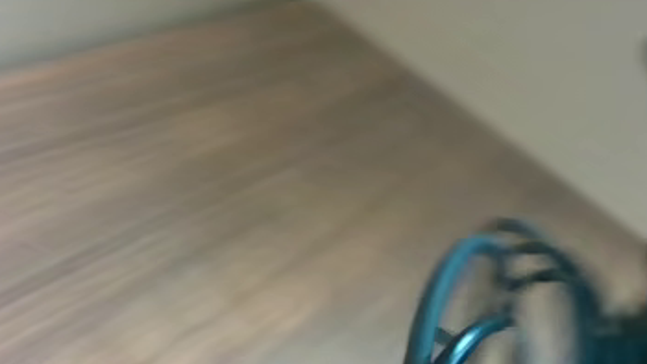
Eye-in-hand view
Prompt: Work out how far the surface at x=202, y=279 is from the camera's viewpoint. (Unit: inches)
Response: 20.8 in from the camera.

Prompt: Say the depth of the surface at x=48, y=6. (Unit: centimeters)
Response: Looks like 66.1 cm.

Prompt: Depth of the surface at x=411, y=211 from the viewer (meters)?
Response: Estimated at 0.668 m.

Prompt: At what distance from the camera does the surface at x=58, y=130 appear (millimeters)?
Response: I'd say 610 mm.

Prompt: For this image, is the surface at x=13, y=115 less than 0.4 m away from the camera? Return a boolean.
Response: false

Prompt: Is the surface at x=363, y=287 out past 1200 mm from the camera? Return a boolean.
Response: false

